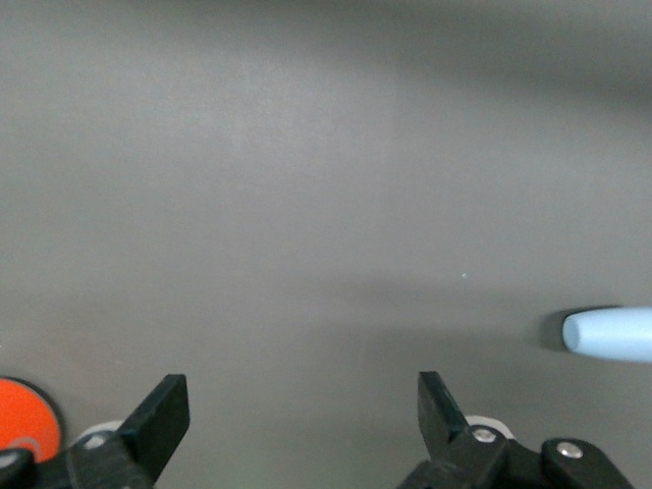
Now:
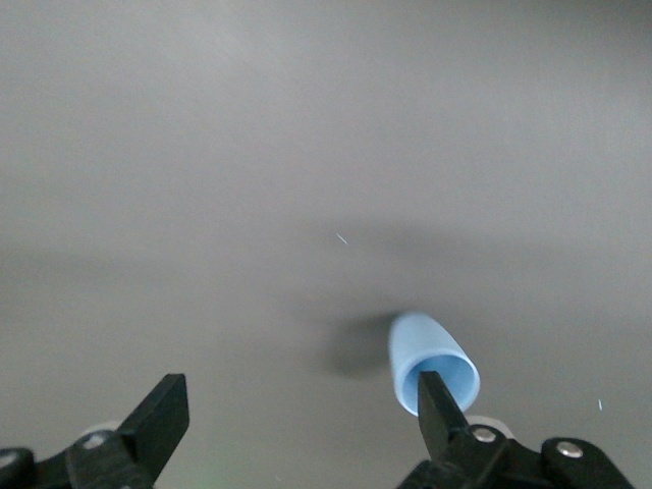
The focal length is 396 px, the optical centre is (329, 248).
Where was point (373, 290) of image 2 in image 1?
[486, 314]
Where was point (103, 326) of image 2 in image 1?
[278, 349]
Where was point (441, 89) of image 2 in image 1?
[534, 165]
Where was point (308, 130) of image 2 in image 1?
[439, 198]
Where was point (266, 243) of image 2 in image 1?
[406, 280]
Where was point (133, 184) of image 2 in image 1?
[312, 240]
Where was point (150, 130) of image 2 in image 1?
[327, 202]
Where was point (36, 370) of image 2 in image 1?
[223, 385]
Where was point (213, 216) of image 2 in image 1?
[368, 261]
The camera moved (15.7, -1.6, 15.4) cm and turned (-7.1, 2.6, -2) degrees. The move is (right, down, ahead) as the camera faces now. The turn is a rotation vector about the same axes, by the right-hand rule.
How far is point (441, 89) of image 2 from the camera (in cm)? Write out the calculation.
In image 1: (534, 165)
Lens distortion: small
Corrected for the turn = (534, 165) rotated by (7.1, -2.6, 2) degrees = (522, 122)
Parallax in x = 522 − 441 = 81 px
Pixels from centre = 522 − 329 = 193 px
Depth = (focal length × move right − pixels from centre × move ahead) ÷ parallax = (396 × 15.7 − 193 × 15.4) ÷ 81 = (6217.2 − 2972.2) ÷ 81 = 3245 ÷ 81 = 40.1 cm
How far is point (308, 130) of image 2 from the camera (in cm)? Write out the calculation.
In image 1: (439, 198)
Lens distortion: small
Corrected for the turn = (439, 198) rotated by (7.1, -2.6, 2) degrees = (425, 152)
Parallax in x = 425 − 308 = 117 px
Pixels from centre = 425 − 329 = 96 px
Depth = (focal length × move right − pixels from centre × move ahead) ÷ parallax = (396 × 15.7 − 96 × 15.4) ÷ 117 = (6217.2 − 1478.4) ÷ 117 = 4738.8 ÷ 117 = 40.5 cm
